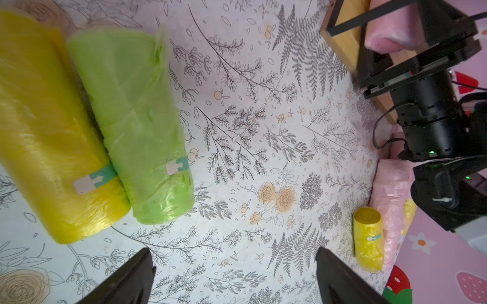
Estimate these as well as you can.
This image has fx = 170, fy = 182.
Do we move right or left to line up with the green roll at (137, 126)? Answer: Left
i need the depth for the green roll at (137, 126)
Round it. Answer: 5 inches
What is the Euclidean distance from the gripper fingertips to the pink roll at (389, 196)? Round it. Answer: 16 inches
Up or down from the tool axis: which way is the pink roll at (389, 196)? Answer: Down
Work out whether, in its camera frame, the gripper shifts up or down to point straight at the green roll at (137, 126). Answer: Up
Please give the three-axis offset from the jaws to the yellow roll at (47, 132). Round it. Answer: 4 inches left / 2 inches up / 1 inch forward
